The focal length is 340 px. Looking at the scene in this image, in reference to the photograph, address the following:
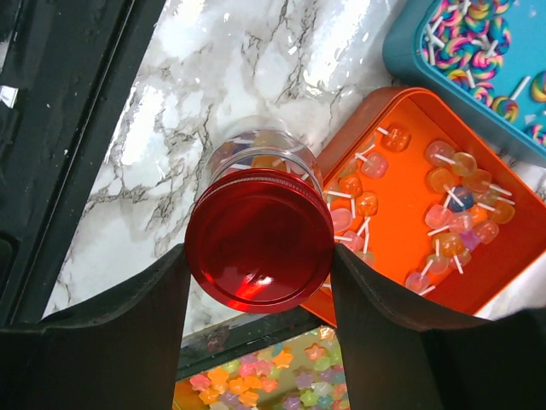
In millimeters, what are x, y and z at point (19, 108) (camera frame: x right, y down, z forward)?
(-202, -78, 261)

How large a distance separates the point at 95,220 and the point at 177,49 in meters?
0.163

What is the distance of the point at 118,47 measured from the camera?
253 millimetres

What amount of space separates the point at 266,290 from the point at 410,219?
0.701ft

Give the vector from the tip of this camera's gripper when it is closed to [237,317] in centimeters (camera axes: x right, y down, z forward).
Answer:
(-3.2, 9.2, 19.0)

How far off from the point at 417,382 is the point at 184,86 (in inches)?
10.16

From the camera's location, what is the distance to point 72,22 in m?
0.243

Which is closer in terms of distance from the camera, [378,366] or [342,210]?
[378,366]

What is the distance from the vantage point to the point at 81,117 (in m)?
0.269

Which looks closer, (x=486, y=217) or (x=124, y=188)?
(x=124, y=188)

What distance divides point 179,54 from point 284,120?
9.6 cm

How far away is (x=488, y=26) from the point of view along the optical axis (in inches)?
9.81

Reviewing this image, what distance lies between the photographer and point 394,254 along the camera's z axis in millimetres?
322

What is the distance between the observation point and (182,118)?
27.1 centimetres

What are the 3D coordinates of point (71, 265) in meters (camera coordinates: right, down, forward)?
(-0.190, 0.054, 0.309)

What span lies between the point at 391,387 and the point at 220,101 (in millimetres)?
242

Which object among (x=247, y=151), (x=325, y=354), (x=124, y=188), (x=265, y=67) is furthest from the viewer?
(x=325, y=354)

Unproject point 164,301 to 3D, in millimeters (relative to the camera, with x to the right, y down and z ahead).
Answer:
(-36, 30, 107)

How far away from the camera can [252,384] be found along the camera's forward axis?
0.359m

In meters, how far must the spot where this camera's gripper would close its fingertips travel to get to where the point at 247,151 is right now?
0.052

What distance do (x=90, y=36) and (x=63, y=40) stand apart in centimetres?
2.0

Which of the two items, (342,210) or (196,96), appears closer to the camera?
(196,96)

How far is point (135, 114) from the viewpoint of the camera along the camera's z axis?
268mm

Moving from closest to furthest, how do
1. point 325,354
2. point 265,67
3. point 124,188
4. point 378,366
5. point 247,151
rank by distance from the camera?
point 378,366 < point 247,151 < point 265,67 < point 124,188 < point 325,354

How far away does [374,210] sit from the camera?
0.992ft

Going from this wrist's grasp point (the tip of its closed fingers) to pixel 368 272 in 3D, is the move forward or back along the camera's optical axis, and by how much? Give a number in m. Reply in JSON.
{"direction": "back", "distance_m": 0.043}

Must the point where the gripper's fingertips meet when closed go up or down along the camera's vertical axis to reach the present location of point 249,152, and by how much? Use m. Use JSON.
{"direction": "up", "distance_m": 0.046}
